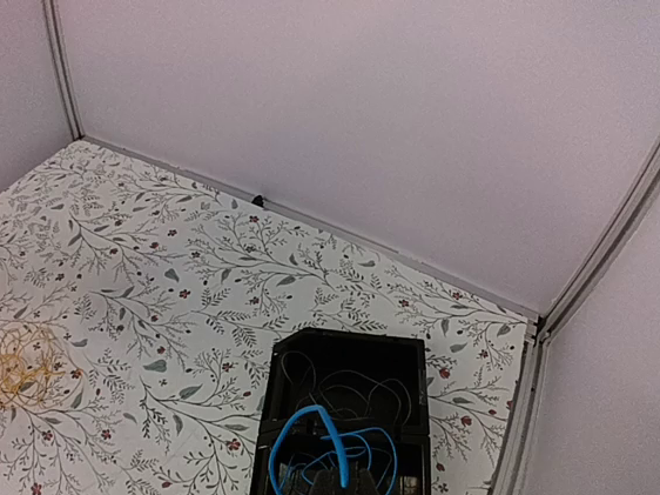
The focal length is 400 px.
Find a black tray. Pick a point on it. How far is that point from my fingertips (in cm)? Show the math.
Where the fingertips would meet: pixel (343, 485), depth ≈ 9.3 cm
Black tray: pixel (390, 361), depth ≈ 47.5 cm
Ahead = object depth − fingertip depth = 47.5 − 9.3 = 38.2 cm
Right of the fingertips ≈ 6.2 cm
Down from the fingertips ≈ 4.6 cm
Straight-line distance = √(ahead² + right² + down²) = √(38.2² + 6.2² + 4.6²) = 39.0 cm
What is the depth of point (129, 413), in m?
0.434
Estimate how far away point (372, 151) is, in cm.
57.8
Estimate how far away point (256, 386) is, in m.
0.484
